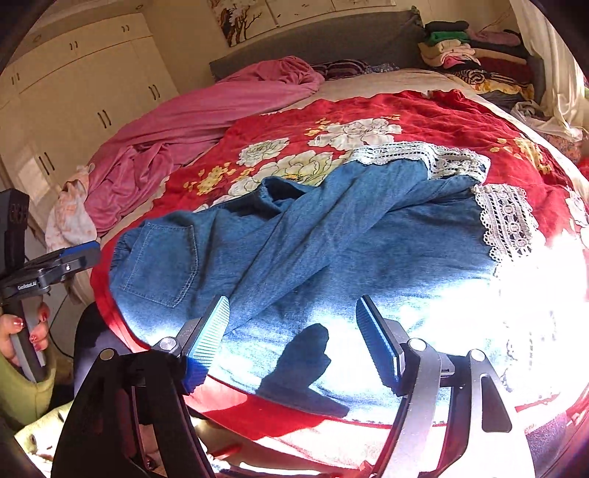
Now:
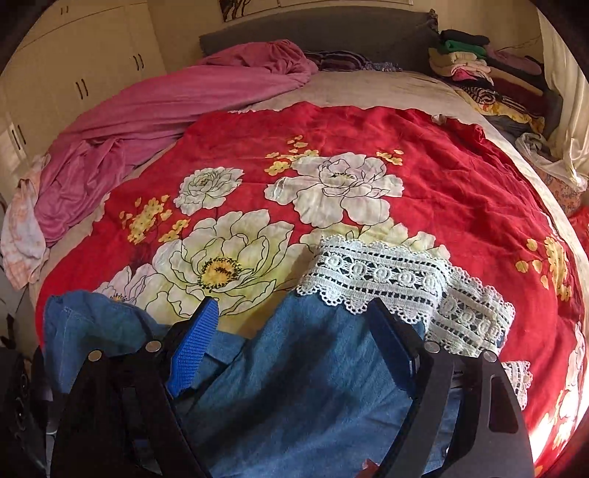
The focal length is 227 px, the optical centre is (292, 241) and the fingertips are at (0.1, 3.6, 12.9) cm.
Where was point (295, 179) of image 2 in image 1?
[327, 134]
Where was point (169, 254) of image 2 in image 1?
[243, 184]
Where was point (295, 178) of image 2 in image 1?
[327, 134]
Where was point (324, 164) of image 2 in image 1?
[345, 125]
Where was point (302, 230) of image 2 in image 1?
[339, 153]
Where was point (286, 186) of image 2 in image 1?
[323, 138]
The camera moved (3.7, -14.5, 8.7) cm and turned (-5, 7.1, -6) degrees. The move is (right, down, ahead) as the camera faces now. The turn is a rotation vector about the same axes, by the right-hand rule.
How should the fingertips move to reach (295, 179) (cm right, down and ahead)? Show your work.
Match in image 1: (327, 134)
Lens distortion: too large to triangulate
Depth: about 28.3 cm
Right of the camera: about 0.3 cm
Down from the camera: about -7.9 cm
From the fingertips = (right, down, depth) - fingertips = (0.3, -7.9, 28.3) - (0.1, 3.6, 12.9) = (0.2, -11.5, 15.4) cm
Would the fingertips close on that exact spot? no
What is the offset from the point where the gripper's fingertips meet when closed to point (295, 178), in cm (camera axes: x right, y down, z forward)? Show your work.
Match in image 1: (327, 134)
Lens distortion: too large to triangulate
Depth: about 28.6 cm
Right of the camera: about 0.4 cm
Down from the camera: about -8.2 cm
From the fingertips = (right, down, depth) - fingertips = (0.4, -8.2, 28.6) - (0.1, 3.6, 12.9) = (0.3, -11.8, 15.7) cm
Would the fingertips close on that exact spot? no
